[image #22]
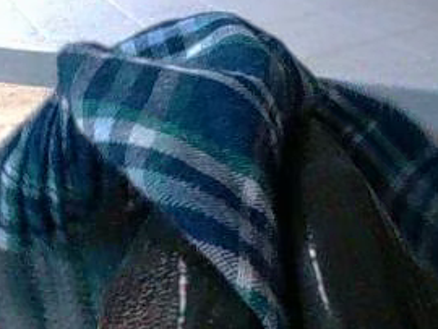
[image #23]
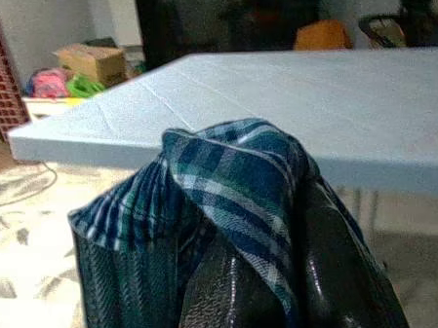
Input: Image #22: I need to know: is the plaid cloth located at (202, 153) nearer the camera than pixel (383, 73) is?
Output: Yes
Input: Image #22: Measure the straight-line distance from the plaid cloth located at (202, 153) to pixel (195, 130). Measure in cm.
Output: 0.3
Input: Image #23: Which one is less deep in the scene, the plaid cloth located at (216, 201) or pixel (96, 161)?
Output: plaid cloth located at (216, 201)
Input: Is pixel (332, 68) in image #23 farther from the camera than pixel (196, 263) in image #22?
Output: Yes
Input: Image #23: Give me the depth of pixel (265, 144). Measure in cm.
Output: 8.3
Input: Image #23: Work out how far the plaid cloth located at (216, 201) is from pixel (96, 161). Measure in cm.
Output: 54.9
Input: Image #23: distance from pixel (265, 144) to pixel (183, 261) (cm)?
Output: 3.3
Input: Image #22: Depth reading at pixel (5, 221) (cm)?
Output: 9.3
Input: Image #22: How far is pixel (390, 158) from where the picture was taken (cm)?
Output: 11.1
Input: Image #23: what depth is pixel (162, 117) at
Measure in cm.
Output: 66.4
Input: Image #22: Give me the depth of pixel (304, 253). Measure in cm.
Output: 6.7
